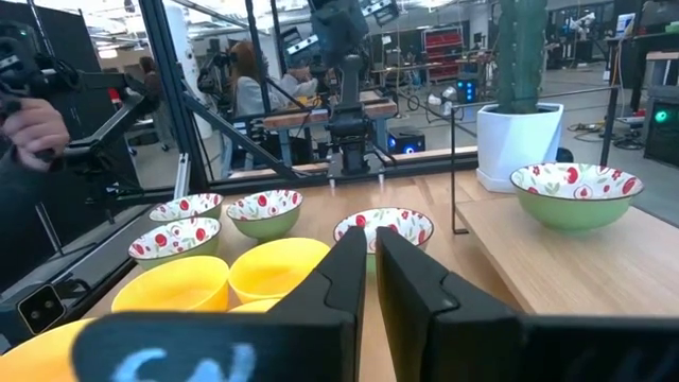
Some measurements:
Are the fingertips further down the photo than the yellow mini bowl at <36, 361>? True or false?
False
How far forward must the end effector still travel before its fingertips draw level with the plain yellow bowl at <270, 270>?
29.7cm
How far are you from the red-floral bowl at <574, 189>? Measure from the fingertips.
43.6cm
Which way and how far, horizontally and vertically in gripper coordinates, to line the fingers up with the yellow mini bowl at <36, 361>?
Left 29.5cm, then down 20.9cm
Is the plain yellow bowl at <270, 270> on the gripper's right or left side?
Left
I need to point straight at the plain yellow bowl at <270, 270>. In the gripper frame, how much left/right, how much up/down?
Left 10.1cm, then down 20.7cm
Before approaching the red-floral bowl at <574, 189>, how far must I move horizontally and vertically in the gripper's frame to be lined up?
Right 29.1cm, then down 9.6cm
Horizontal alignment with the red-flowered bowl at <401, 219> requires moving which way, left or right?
Right
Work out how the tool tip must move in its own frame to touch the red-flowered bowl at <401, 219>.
Right 7.9cm, then down 15.2cm, then forward 34.2cm
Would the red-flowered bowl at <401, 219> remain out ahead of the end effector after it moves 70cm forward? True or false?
False
